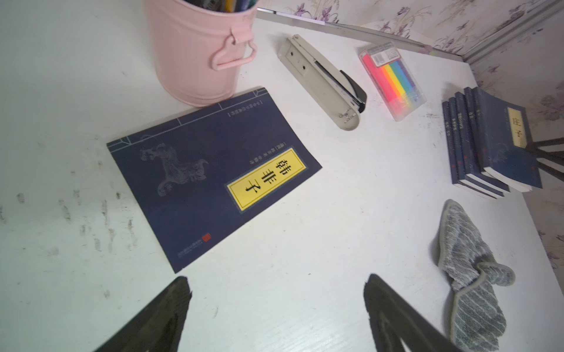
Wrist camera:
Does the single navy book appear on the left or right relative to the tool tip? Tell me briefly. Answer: Left, I think.
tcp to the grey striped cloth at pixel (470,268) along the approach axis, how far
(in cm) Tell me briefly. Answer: 14.7 cm in the pointing direction.
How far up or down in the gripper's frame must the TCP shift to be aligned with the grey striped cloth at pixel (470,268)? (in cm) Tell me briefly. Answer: Move the gripper 17.2 cm down.
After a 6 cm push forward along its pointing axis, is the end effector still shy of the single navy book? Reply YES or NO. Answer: YES.
